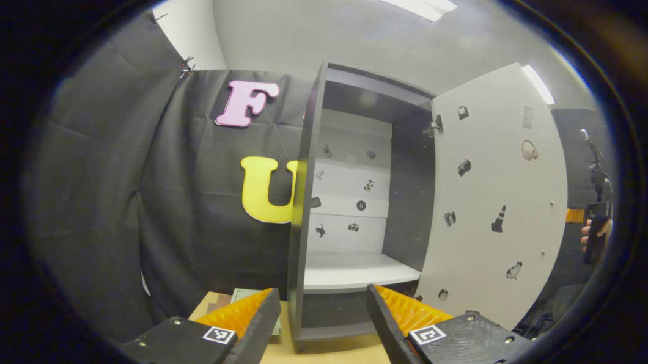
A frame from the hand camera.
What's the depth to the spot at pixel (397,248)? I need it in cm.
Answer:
64.4
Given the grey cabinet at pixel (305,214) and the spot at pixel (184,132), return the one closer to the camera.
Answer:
grey cabinet at pixel (305,214)
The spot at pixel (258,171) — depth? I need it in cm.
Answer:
83.5
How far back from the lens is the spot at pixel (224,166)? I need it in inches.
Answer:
32.2
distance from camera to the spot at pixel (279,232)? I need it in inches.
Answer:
32.1
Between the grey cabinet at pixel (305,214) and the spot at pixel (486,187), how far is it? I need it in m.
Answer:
0.412
